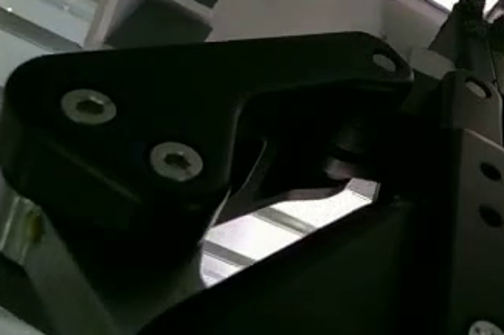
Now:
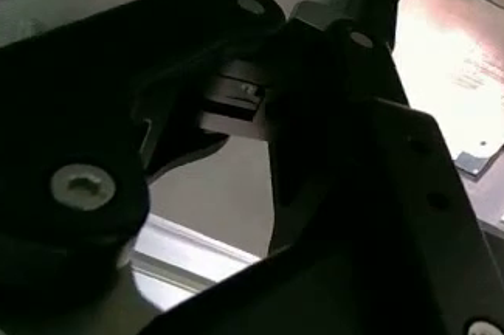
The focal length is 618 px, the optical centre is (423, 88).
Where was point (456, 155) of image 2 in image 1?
hidden
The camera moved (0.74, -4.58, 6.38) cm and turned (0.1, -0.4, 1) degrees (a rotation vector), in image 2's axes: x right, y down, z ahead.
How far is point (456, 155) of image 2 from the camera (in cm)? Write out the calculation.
In image 1: hidden, so can't triangulate
Estimated depth ~ 15.7 cm
